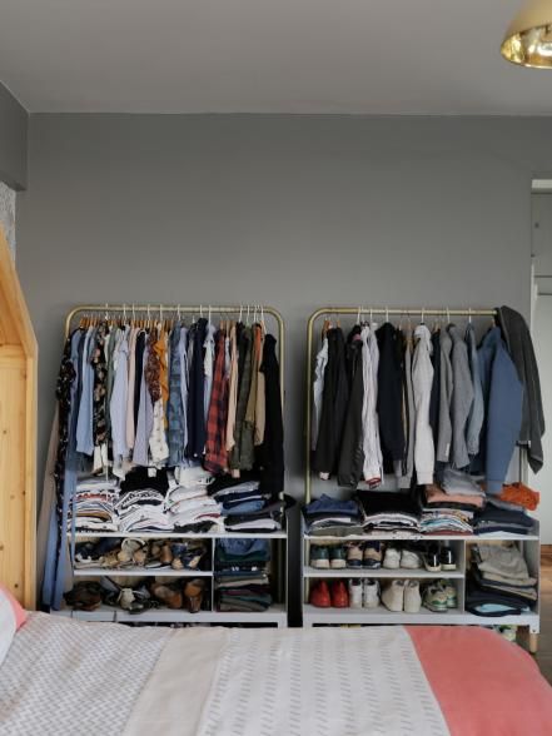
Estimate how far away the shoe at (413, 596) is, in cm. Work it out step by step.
Edge pixels: (412, 580), (412, 613)
Actual size across the line of sight ≈ 17.7 cm
Size in pixels = 613 - 580 = 33 px
Focal length ≈ 770 px
Distance from the camera = focal length × actual size / size in pixels = 770 × 17.7 / 33 = 413.0 cm
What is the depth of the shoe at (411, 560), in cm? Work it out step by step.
Edge pixels: (400, 561), (421, 561)
Actual size across the line of sight ≈ 11.9 cm
Size in pixels = 421 - 400 = 21 px
Distance from the camera = focal length × actual size / size in pixels = 770 × 11.9 / 21 = 436.3 cm
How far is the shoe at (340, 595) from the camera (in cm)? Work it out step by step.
Edge pixels: (340, 579), (340, 608)
Actual size across the line of sight ≈ 15.4 cm
Size in pixels = 608 - 579 = 29 px
Distance from the camera = focal length × actual size / size in pixels = 770 × 15.4 / 29 = 408.9 cm
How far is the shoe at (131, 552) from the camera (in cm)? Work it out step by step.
Edge pixels: (117, 553), (146, 553)
Actual size across the line of sight ≈ 15.5 cm
Size in pixels = 146 - 117 = 29 px
Distance from the camera = focal length × actual size / size in pixels = 770 × 15.5 / 29 = 411.6 cm
